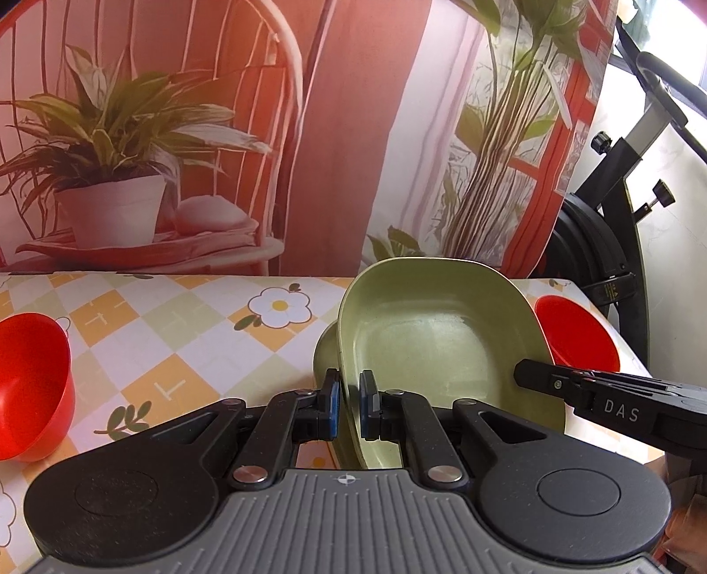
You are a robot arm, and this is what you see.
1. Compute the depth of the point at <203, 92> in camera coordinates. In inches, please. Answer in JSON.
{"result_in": 10.0}
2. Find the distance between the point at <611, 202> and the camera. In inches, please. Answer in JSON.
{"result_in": 19.9}
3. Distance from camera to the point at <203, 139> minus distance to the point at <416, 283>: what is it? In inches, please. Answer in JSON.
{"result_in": 3.6}
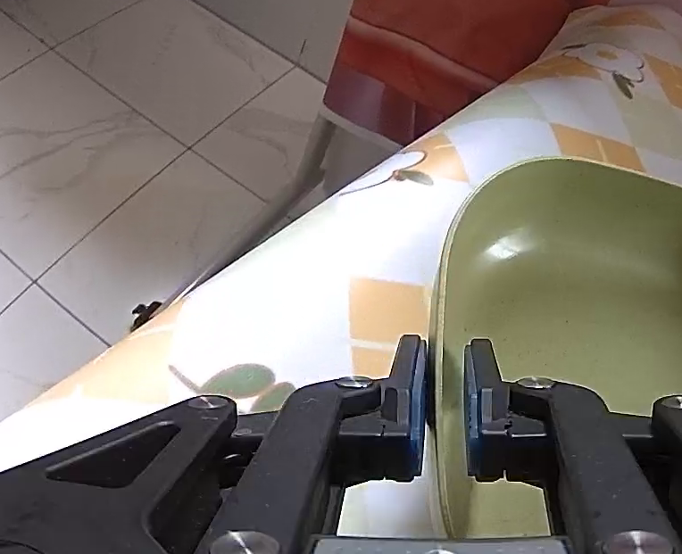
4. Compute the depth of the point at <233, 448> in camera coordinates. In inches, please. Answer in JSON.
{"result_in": 3.7}
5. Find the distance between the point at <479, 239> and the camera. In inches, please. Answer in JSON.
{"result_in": 7.6}
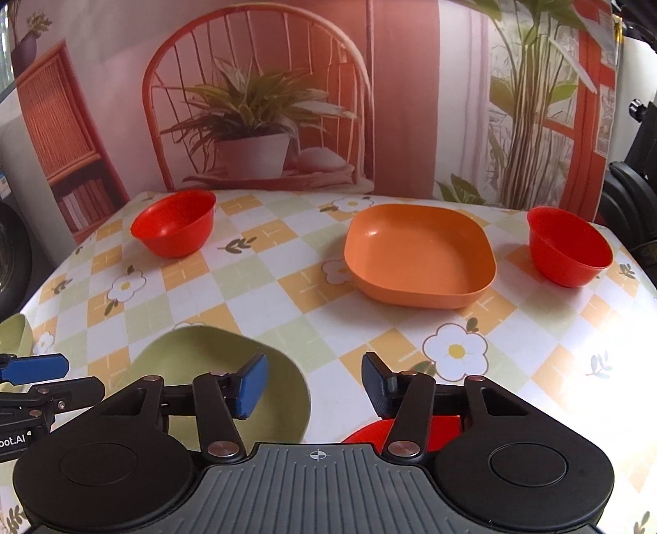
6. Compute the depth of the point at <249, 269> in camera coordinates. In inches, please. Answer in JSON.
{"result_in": 13.1}
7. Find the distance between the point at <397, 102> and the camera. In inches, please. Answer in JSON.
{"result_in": 16.9}
